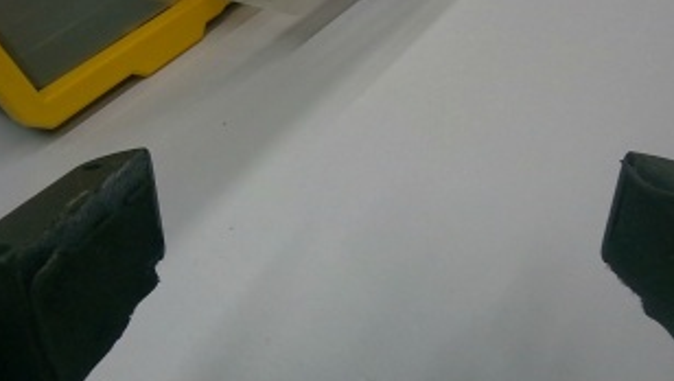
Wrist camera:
The depth gap between pixel (x=47, y=200) and the farther pixel (x=344, y=31) is 8.8 inches.
Looking at pixel (x=559, y=327) and pixel (x=653, y=16), what sits nearer the lens is pixel (x=559, y=327).
Of pixel (x=268, y=82) and pixel (x=480, y=95), the lower depth value goes to pixel (x=480, y=95).
Pixel (x=423, y=333) has a depth from the camera of 5.9 inches.
